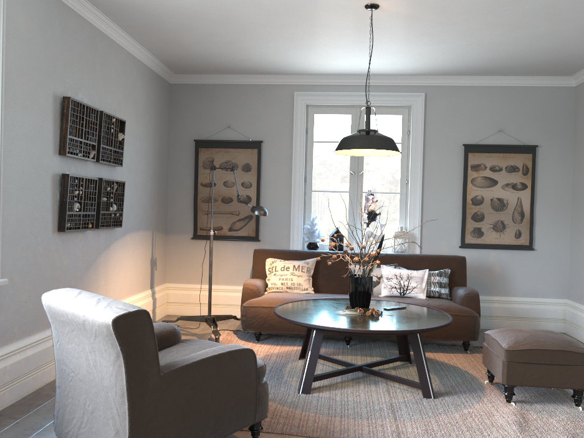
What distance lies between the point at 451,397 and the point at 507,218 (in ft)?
9.53

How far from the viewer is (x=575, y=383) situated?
3452mm

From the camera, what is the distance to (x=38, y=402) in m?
3.40

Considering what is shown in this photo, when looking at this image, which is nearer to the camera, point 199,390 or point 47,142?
point 199,390

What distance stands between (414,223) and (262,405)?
375 centimetres

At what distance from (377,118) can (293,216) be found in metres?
1.44

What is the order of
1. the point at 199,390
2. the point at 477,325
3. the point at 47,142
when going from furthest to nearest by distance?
1. the point at 477,325
2. the point at 47,142
3. the point at 199,390

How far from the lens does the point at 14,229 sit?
3.41 meters

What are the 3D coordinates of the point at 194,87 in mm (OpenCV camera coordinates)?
(-1118, -1502, 6323)

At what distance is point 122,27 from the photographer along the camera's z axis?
4.70m

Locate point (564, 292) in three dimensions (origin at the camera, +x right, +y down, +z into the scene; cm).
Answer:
(295, 80, 597)

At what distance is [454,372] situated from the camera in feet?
14.0

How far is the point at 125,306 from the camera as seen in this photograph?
2322 millimetres

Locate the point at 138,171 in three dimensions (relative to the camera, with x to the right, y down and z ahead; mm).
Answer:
(-1510, -464, 5427)

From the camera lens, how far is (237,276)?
6294 millimetres

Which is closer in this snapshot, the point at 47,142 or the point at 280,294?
the point at 47,142

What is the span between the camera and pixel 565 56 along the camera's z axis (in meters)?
5.16

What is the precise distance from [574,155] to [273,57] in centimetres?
337

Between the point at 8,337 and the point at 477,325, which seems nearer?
the point at 8,337

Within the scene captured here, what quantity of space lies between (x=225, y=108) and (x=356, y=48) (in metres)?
1.81

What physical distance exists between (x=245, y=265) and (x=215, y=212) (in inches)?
27.1

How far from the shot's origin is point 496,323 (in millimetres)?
5997

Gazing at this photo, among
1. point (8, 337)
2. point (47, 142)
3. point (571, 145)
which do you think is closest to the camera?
point (8, 337)
